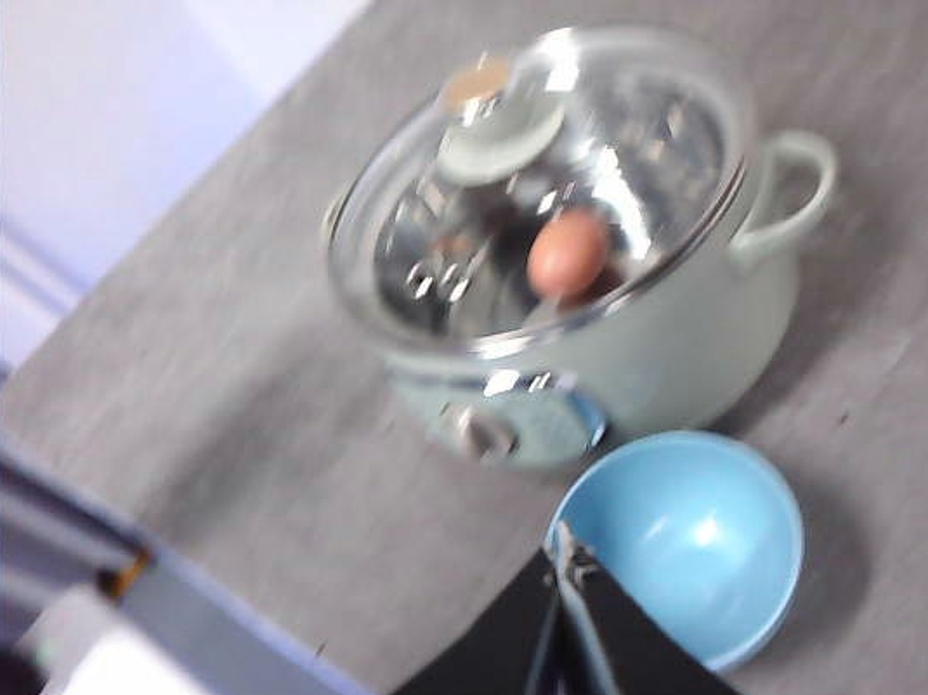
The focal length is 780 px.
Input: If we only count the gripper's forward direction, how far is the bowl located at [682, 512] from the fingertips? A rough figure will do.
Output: ~243 mm.
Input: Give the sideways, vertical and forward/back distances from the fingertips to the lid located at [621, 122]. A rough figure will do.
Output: 35 mm right, then 66 mm up, then 376 mm forward.
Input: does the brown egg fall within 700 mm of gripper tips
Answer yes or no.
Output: Yes.
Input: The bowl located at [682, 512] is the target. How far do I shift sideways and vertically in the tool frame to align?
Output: 62 mm right, then 122 mm down.
